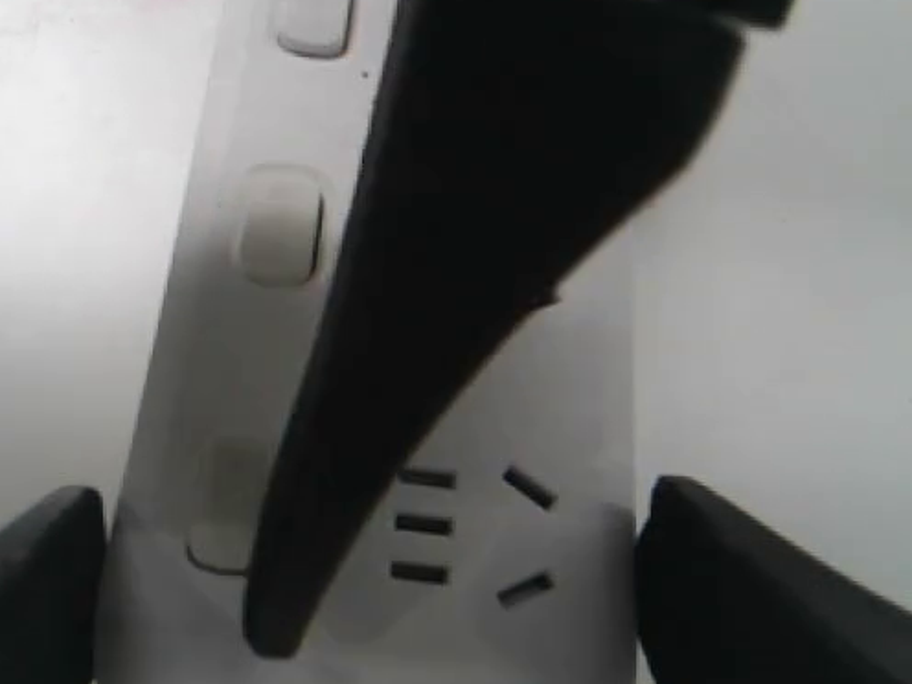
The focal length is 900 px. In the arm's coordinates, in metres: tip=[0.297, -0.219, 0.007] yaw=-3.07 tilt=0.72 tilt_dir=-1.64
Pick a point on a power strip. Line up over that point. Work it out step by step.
Power strip: pixel (552, 350)
Going straight down, the gripper lands at: (377, 584)
Gap right in the image ≈ 0.020 m
Gap up in the image ≈ 0.029 m
Image right, in the arm's axes = (cos(yaw), sin(yaw)) = (cos(-3.07), sin(-3.07)) = (-0.997, -0.072)
Image up, in the arm's axes = (-sin(yaw), cos(yaw)) = (0.072, -0.997)
Move = gap right × image right + gap up × image up = 0.020 × (-0.997, -0.072) + 0.029 × (0.072, -0.997) = (-0.018, -0.030) m
Target = tip + move = (0.297, -0.219) + (-0.018, -0.030) = (0.279, -0.249) m
Length of the move = √((-0.018)² + (-0.030)²) = 0.035 m
Lined up before moving (within 0.02 m)? 0.035 ≥ 0.02, so no
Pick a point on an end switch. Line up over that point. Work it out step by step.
End switch: pixel (223, 515)
Going straight down, the gripper lands at: (377, 584)
Gap right in the image ≈ -0.021 m
Gap up in the image ≈ 0.006 m
Image right, in the arm's axes = (cos(yaw), sin(yaw)) = (cos(-3.07), sin(-3.07)) = (-0.997, -0.072)
Image up, in the arm's axes = (-sin(yaw), cos(yaw)) = (0.072, -0.997)
Move = gap right × image right + gap up × image up = -0.021 × (-0.997, -0.072) + 0.006 × (0.072, -0.997) = (0.021, -0.004) m
Target = tip + move = (0.297, -0.219) + (0.021, -0.004) = (0.318, -0.223) m
Length of the move = √(0.021² + (-0.004)²) = 0.021 m
Lined up before moving (within 0.02 m)? 0.021 ≥ 0.02, so no
